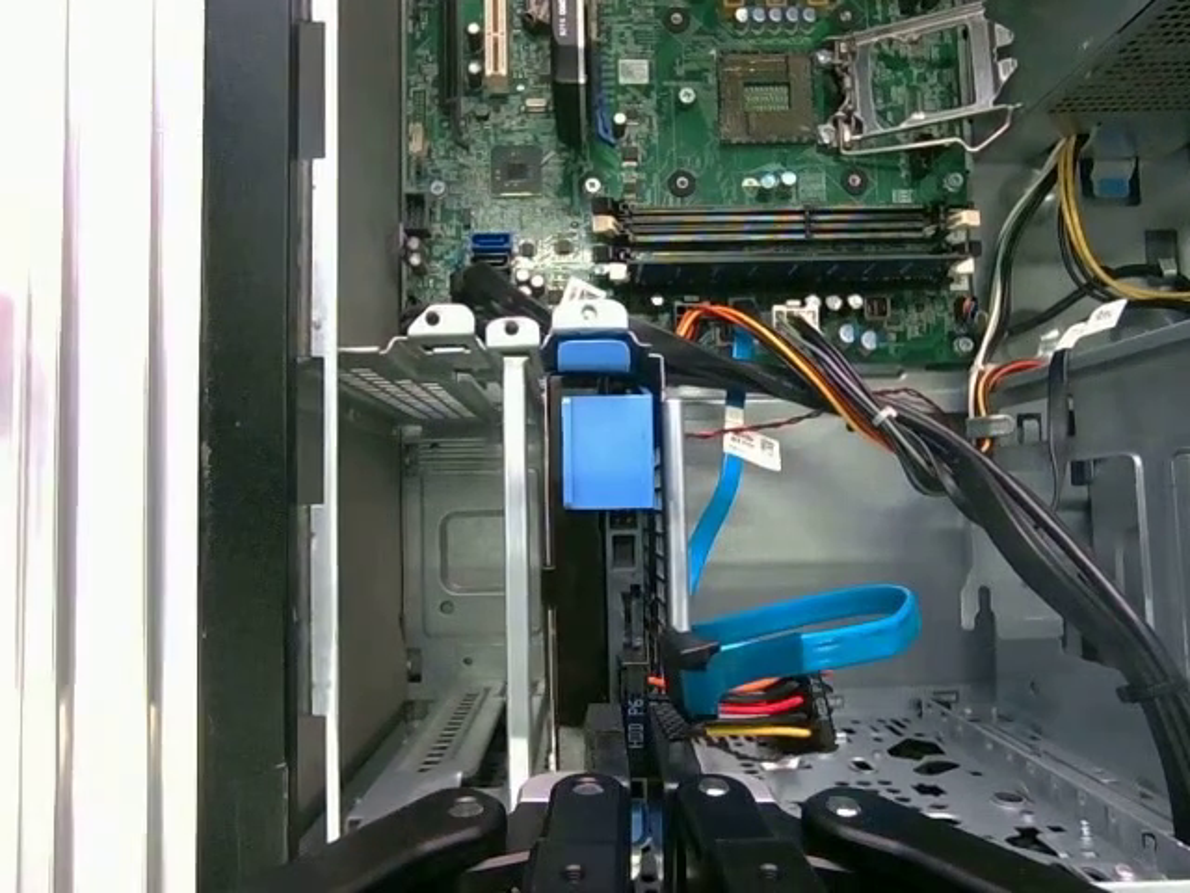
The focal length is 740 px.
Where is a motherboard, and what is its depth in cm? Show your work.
Position in the image: (651, 153)
Edge pixels: (408, 183), (965, 183)
Apparent span = 965 − 408 = 557 px
Actual span ≈ 24.1 cm
Depth = focal length × actual span / apparent span = 740 × 24.1 / 557 = 32.0 cm
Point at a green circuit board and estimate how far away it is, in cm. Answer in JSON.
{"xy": [489, 168], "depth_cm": 31.7}
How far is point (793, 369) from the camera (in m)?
0.262
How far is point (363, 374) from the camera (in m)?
0.198
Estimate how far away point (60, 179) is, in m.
0.335
